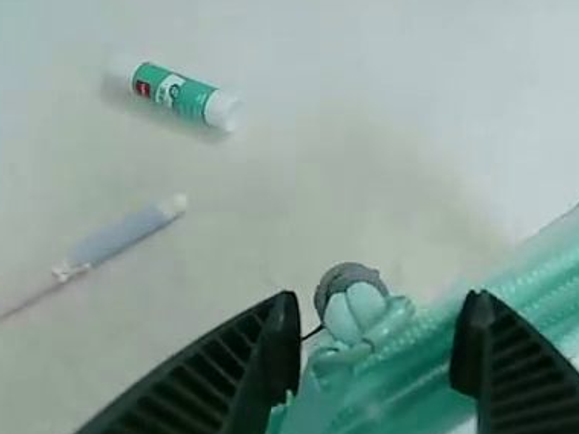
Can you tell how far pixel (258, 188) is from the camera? About 0.361 m.
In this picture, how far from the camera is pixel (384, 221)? About 0.342 m.
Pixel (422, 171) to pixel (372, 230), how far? About 0.039 m.
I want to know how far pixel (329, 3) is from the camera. About 0.373 m.
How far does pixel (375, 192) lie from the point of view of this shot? About 0.346 m.
